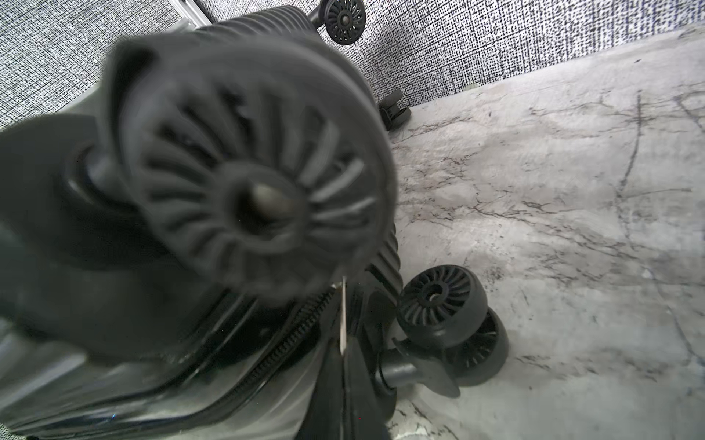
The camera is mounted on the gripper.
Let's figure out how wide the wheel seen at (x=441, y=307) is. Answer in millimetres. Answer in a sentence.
In reality, the wheel seen at (x=441, y=307) is 46 millimetres wide.
